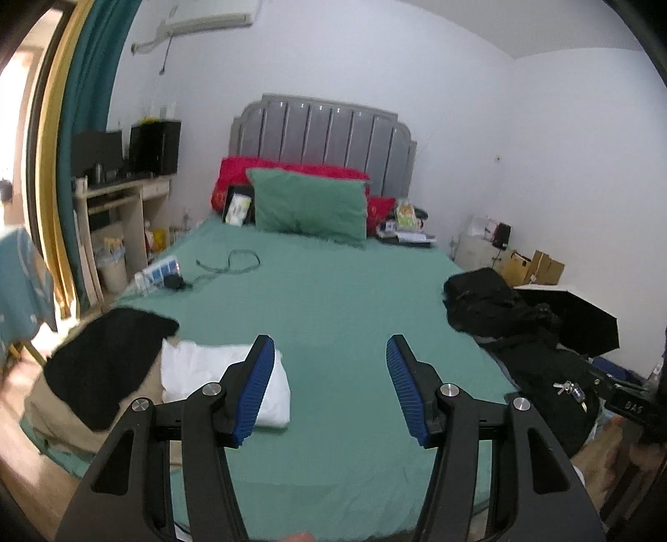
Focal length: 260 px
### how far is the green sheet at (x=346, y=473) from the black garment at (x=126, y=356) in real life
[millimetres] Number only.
444

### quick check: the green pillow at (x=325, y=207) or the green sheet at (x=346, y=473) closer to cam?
green sheet

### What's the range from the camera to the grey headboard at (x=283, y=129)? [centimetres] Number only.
169.5

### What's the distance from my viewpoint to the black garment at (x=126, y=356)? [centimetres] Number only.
34.9

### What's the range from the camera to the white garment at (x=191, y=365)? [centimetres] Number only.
41.3

